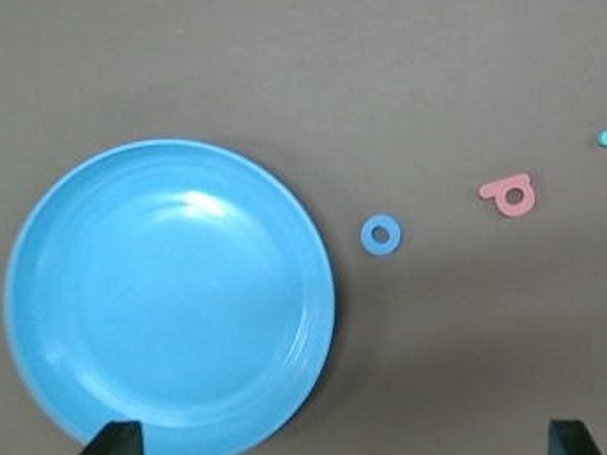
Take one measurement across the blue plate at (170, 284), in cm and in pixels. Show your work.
True size ≈ 19.8 cm
Edges: (16, 246), (326, 357)
Size in the image = sqrt((326 - 16)^2 + (357 - 246)^2) = 329 px
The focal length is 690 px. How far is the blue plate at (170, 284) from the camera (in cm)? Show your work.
Depth = focal length * true size / size in the image = 690 * 19.8 / 329 = 41.5 cm
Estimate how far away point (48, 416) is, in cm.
43.5
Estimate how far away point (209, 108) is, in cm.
43.0
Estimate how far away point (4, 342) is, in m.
0.434
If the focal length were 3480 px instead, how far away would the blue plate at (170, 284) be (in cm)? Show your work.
Depth = focal length * true size / size in the image = 3480 * 19.8 / 329 = 209.4 cm
